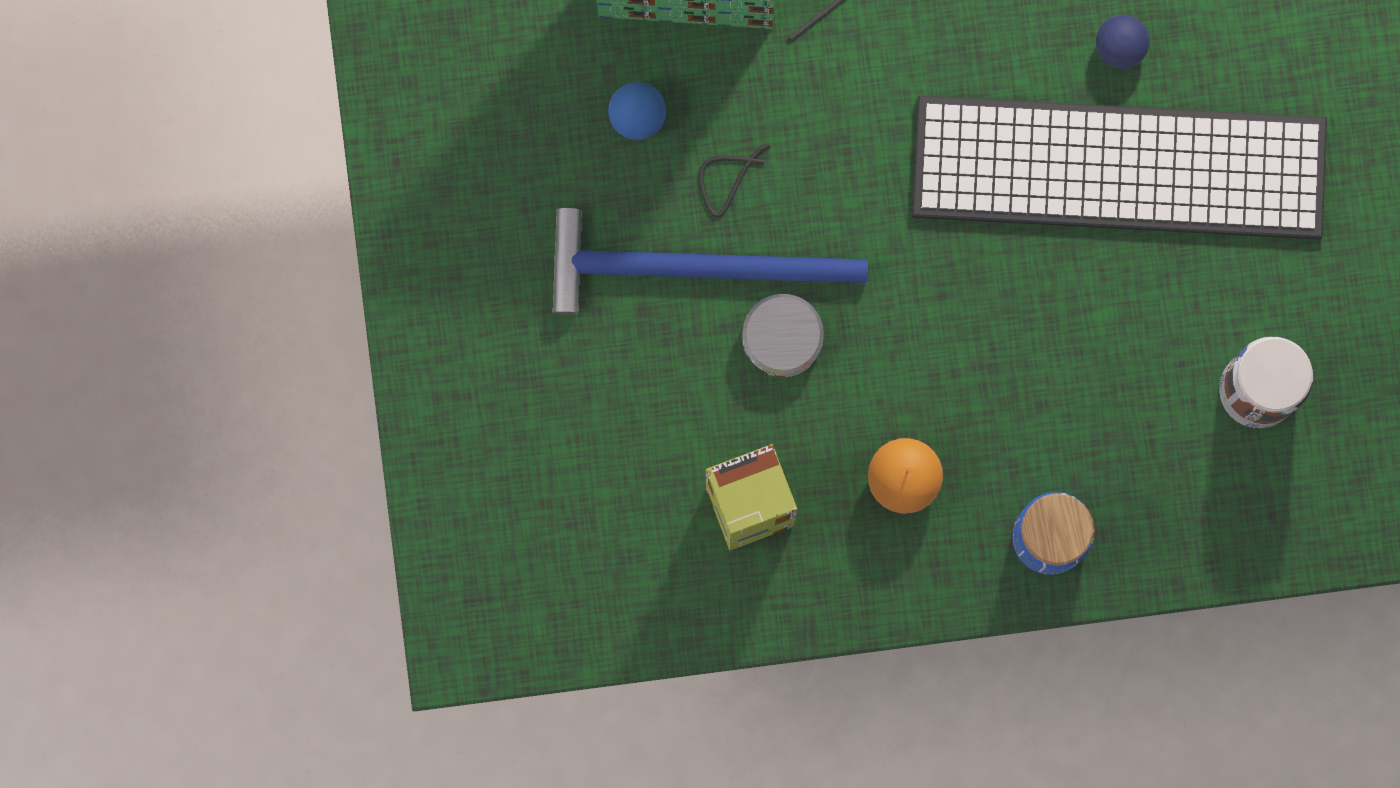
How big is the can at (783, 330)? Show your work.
Actual span ~ 8.6 cm
Opposite edges: (783, 294), (783, 376)
Span in pixels = 376 - 294 = 82 px
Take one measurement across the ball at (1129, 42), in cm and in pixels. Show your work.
Actual span ~ 5.6 cm
Opposite edges: (1096, 42), (1149, 42)
Span in pixels = 1149 - 1096 = 53 px
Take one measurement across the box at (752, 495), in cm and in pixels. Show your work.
Actual span ~ 7.7 cm
Opposite edges: (715, 510), (787, 483)
Span in pixels = sqrt((787 - 715)**2 + (510 - 483)**2) = 77 px
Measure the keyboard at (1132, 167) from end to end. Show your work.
Actual span ~ 43.4 cm
Opposite edges: (915, 156), (1324, 178)
Span in pixels = sqrt((1324 - 915)**2 + (178 - 156)**2) = 410 px
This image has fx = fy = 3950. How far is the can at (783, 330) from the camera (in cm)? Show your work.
Depth = focal length * actual span / span in pixels = 3950 * 8.6 / 82 = 414.3 cm
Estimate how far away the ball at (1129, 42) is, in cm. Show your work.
Depth = focal length * actual span / span in pixels = 3950 * 5.6 / 53 = 417.4 cm
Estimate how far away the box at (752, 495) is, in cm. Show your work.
Depth = focal length * actual span / span in pixels = 3950 * 7.7 / 77 = 395.0 cm
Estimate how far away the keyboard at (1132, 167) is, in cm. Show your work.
Depth = focal length * actual span / span in pixels = 3950 * 43.4 / 410 = 418.1 cm
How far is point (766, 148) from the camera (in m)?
4.195
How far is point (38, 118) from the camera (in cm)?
485.4
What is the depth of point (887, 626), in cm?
413.7
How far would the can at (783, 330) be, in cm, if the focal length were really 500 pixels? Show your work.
Depth = focal length * actual span / span in pixels = 500 * 8.6 / 82 = 52.4 cm
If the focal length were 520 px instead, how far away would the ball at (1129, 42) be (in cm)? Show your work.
Depth = focal length * actual span / span in pixels = 520 * 5.6 / 53 = 54.9 cm
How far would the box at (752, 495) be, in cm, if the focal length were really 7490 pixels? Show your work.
Depth = focal length * actual span / span in pixels = 7490 * 7.7 / 77 = 749.0 cm
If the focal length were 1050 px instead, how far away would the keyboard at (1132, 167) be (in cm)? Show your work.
Depth = focal length * actual span / span in pixels = 1050 * 43.4 / 410 = 111.1 cm
